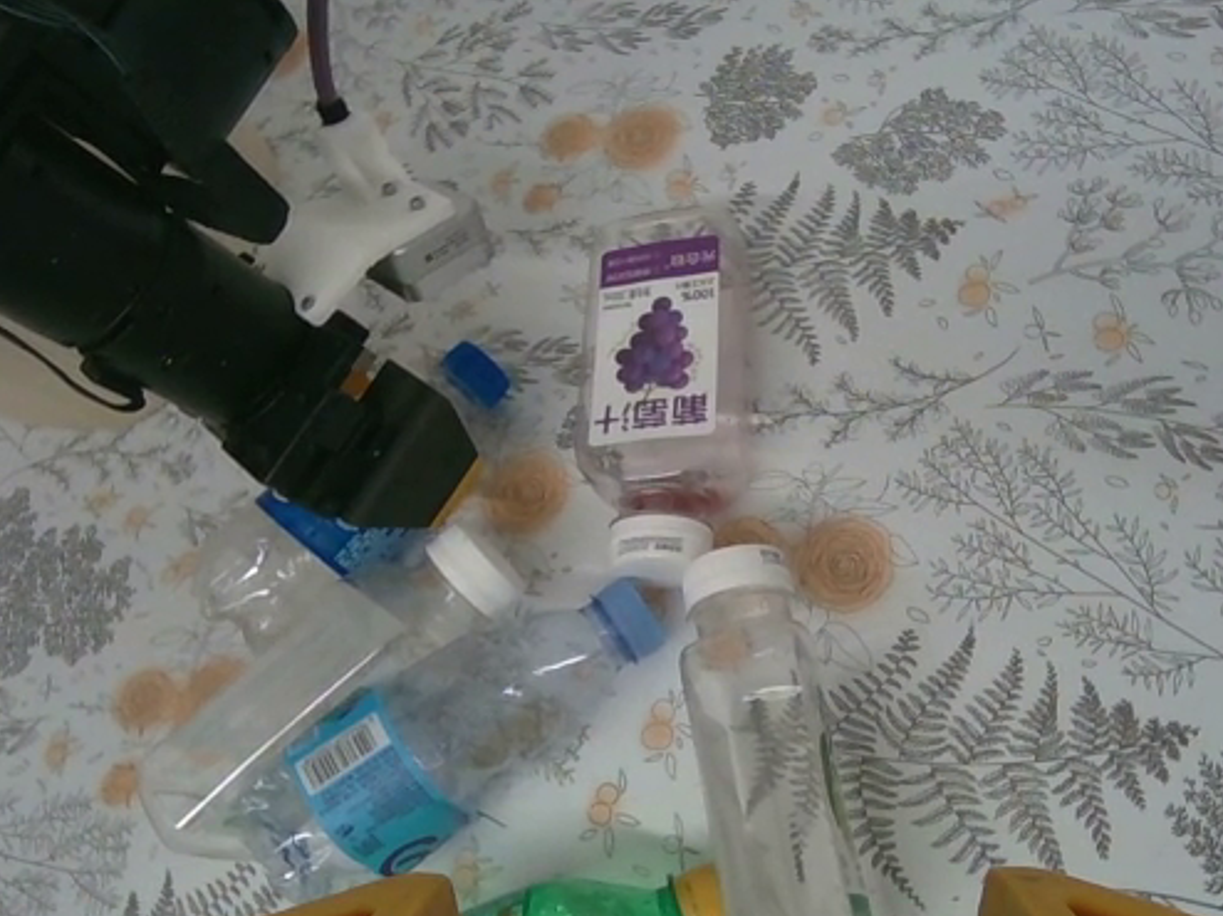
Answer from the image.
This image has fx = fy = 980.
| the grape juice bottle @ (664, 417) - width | 7cm. |
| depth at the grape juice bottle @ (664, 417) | 38cm. |
